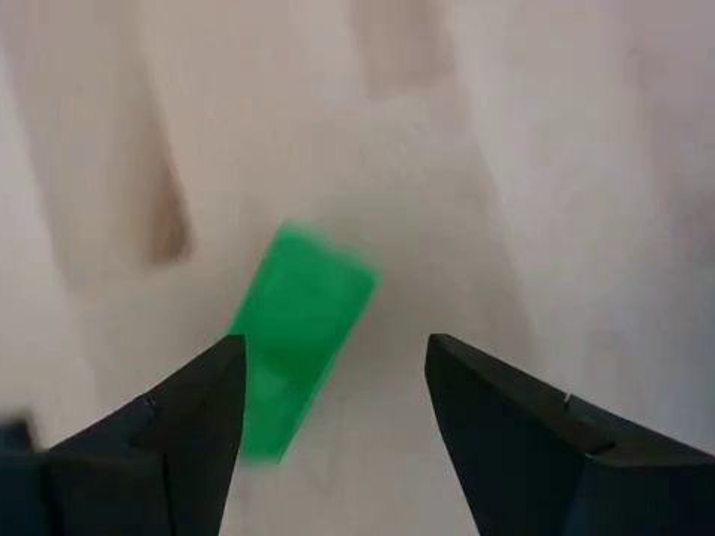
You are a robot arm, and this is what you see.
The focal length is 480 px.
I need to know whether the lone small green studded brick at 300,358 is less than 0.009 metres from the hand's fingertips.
no
